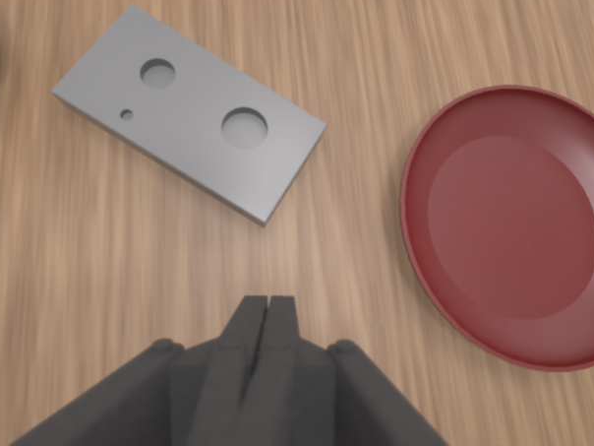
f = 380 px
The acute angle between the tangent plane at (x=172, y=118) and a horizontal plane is 0 deg.
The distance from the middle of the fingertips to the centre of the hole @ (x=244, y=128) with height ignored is 8.2 cm.
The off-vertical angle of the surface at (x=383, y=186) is 90 deg.
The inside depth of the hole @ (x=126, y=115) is 0.3 cm.
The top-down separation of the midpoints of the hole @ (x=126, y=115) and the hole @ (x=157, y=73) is 2.3 cm.
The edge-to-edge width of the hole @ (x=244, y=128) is 2.0 cm.
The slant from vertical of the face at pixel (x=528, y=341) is 59 deg.
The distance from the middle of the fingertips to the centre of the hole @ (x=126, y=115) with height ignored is 10.3 cm.
